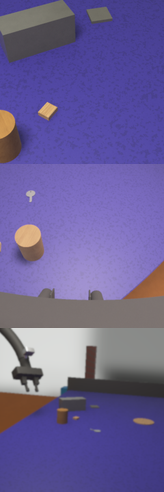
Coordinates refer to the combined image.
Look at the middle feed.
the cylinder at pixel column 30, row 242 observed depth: 263 mm.
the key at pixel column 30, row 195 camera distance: 400 mm.
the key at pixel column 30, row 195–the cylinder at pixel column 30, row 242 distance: 200 mm.
